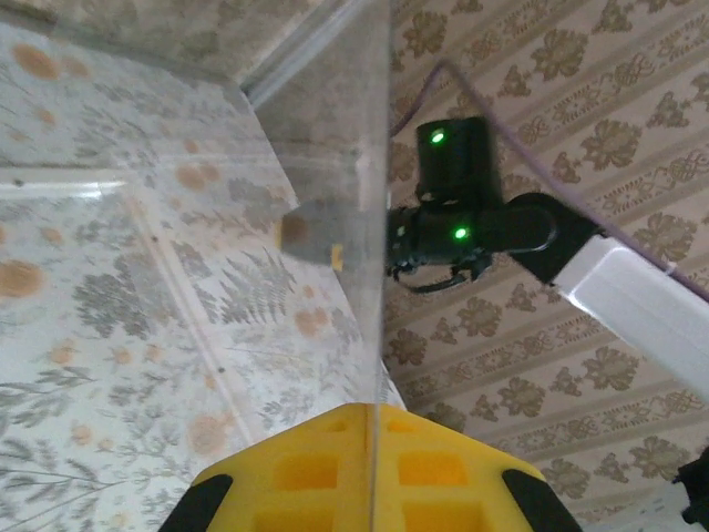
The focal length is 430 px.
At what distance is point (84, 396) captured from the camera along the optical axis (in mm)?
330

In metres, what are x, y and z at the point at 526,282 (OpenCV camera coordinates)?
(0.251, 0.023, 0.641)

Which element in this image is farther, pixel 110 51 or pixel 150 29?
pixel 150 29

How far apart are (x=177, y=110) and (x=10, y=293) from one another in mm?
338

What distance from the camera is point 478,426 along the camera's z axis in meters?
0.707

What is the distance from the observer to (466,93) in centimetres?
63.7

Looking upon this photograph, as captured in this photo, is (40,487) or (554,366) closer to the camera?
(40,487)

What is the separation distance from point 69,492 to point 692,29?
78.0 centimetres

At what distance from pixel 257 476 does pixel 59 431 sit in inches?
12.80

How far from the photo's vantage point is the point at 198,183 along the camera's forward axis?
540 millimetres

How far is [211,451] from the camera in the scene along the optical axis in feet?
1.290

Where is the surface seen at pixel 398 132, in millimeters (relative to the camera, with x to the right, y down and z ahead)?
(64, -215, 691)

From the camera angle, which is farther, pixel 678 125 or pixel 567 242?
pixel 678 125

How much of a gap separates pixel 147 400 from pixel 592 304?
36.7 centimetres

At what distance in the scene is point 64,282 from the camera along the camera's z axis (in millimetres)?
356

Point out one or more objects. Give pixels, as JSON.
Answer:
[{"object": "thin clear sheet", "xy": [377, 222]}]

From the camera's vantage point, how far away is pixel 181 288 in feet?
1.466

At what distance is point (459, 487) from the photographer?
6.0 centimetres
